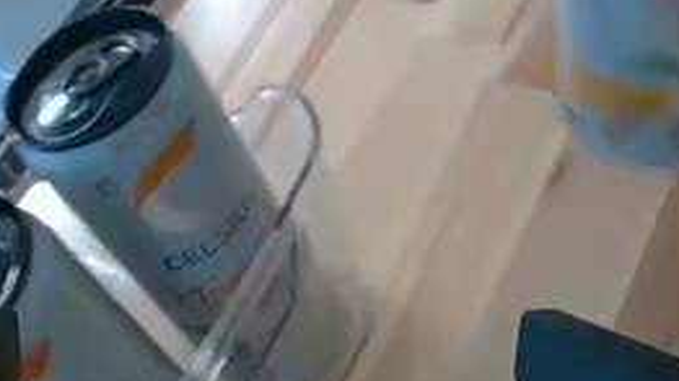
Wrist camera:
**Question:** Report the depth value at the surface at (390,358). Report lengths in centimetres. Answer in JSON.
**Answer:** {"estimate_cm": 32.8}

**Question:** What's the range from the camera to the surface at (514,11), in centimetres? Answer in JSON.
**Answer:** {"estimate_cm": 42.4}

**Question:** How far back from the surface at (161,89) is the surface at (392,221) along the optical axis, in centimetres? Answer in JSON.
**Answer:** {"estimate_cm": 14.9}

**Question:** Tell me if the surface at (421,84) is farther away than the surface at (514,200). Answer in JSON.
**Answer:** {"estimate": true}

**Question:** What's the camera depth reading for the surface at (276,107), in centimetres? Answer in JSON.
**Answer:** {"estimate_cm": 43.0}

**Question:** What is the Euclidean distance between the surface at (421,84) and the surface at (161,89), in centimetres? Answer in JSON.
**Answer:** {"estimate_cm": 21.2}

